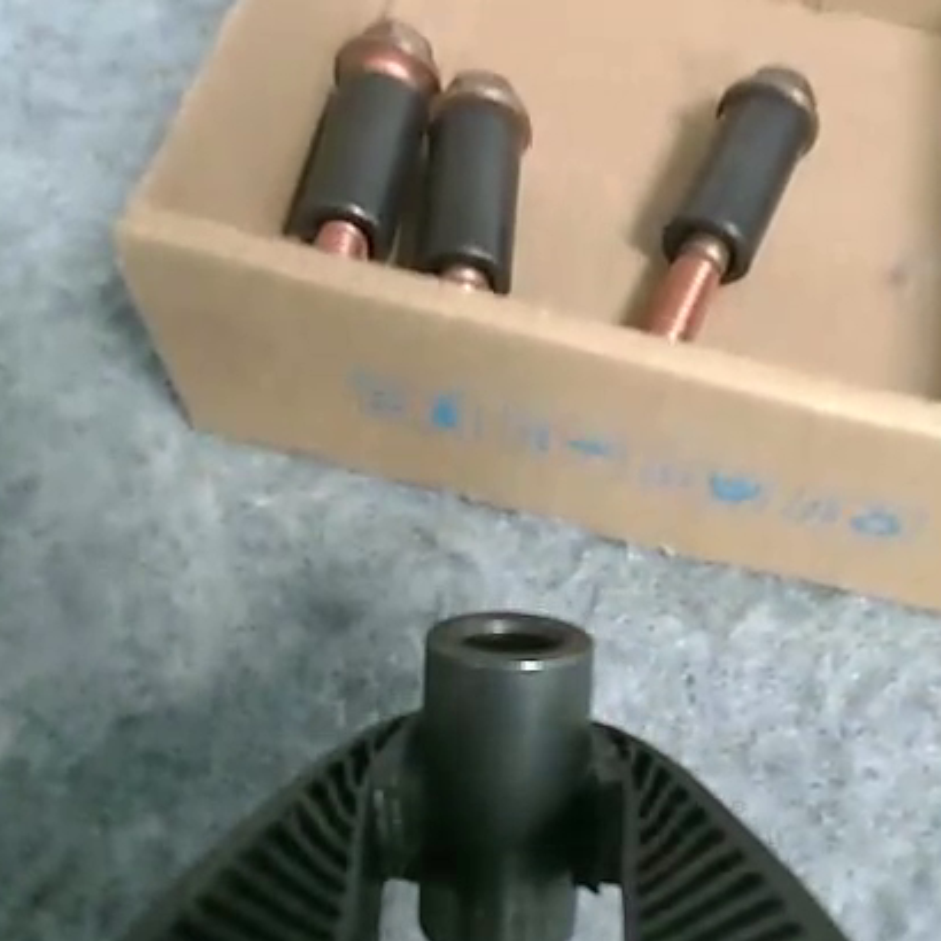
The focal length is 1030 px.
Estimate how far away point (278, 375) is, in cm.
15.5
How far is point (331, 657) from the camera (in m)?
0.164
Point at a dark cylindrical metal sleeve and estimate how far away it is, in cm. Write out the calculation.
Position in the image: (501, 740)
Edge pixels: (423, 783), (576, 793)
Apparent size = √((576 - 423)² + (793 - 783)²) = 153 px
Real size ≈ 1.7 cm
Distance = focal length × real size / apparent size = 1030 × 1.7 / 153 = 11.4 cm
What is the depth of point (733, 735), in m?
0.165
